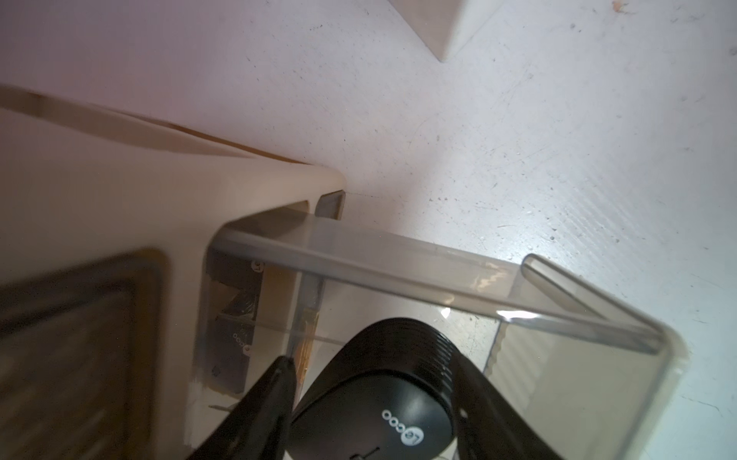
Operator: Pixel (375,93) to pixel (641,100), how far (centimetres)?
Robot: 18 cm
Operator: Distance between pixel (617,137) and pixel (326,162) please
[centimetres]
Robot: 21 cm
Operator: Estimate the distance between the camera and pixel (326,162). [centimetres]
Robot: 21 cm
Operator: Tell me the distance from the camera to pixel (641,100). [centimetres]
Robot: 18 cm
Operator: How far away does pixel (617,137) sit from the point where this was shot (centimetres)?
Robot: 18 cm
Operator: So how far is pixel (489,229) from pixel (271,89) (centimetres)?
Robot: 20 cm
Operator: depth from camera for pixel (375,93)
[centimetres]
Robot: 19 cm
